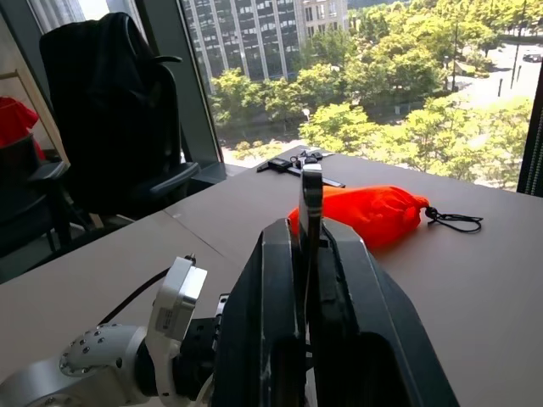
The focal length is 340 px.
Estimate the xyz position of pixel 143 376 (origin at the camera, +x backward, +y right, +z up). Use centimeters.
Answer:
(-25.0, -9.2, -12.7)

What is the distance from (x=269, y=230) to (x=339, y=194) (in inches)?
16.41

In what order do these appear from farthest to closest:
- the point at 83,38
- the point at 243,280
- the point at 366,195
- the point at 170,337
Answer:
1. the point at 83,38
2. the point at 366,195
3. the point at 170,337
4. the point at 243,280

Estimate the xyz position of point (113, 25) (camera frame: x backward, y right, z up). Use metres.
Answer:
(-0.897, -0.417, 0.491)

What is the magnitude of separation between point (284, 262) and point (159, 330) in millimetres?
200

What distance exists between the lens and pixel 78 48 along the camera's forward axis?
2.974 ft

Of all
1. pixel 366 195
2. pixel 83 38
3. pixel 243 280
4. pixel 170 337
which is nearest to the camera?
pixel 243 280

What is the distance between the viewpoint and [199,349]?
244 millimetres

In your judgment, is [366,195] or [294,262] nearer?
[294,262]

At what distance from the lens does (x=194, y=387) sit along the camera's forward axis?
24.2 cm

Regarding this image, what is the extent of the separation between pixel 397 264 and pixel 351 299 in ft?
1.315

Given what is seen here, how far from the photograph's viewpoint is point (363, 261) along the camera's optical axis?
7.2cm

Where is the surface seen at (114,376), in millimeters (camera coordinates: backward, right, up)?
(-249, -114, -127)

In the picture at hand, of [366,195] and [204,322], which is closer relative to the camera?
[204,322]

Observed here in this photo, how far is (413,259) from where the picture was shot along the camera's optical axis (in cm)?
43.2

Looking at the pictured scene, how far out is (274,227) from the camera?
0.279ft

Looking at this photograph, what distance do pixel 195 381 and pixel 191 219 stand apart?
428 millimetres

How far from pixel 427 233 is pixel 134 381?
398 mm

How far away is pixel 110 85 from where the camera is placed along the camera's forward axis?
909mm

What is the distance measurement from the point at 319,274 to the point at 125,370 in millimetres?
238

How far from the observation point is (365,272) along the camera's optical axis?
0.227 feet

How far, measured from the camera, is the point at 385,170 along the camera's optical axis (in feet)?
2.127

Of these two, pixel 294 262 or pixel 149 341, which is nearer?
pixel 294 262
